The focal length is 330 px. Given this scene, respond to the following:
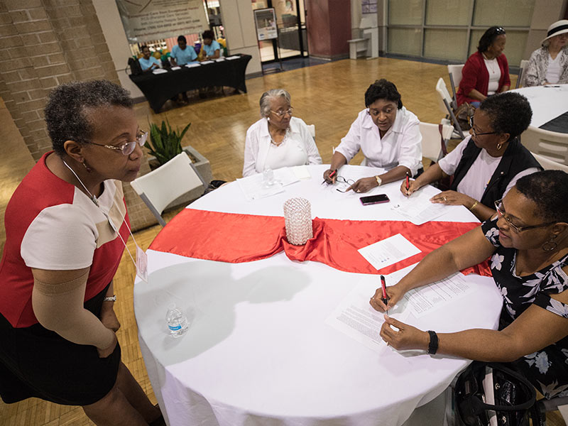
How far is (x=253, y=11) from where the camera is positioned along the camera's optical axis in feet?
31.9

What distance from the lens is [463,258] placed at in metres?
1.47

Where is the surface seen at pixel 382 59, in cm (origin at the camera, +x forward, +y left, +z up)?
(1090, -322, 503)

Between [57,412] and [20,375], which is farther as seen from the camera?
[57,412]

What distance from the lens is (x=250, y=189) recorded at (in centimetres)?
233

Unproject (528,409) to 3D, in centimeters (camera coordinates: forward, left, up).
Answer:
(111, -82, -65)

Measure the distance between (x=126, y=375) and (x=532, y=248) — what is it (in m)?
1.87

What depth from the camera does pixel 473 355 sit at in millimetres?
1110

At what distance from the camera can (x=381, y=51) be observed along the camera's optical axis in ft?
37.3

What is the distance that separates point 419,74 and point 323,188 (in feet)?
25.5

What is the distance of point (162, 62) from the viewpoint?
809 centimetres

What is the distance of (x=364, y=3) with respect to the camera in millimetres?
10688

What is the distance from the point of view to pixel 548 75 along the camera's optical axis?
14.0 feet

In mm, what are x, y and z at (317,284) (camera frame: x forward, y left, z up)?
(1465, -145, -314)

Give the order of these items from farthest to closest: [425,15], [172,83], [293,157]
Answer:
[425,15]
[172,83]
[293,157]

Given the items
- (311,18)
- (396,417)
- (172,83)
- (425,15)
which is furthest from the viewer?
(311,18)

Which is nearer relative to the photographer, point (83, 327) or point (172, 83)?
point (83, 327)

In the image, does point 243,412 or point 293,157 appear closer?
point 243,412

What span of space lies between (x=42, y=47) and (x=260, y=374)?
3.19 meters

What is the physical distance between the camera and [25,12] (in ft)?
8.70

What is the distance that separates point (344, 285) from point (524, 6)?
30.3 feet

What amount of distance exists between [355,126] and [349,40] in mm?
10097

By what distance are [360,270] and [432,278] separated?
304 millimetres
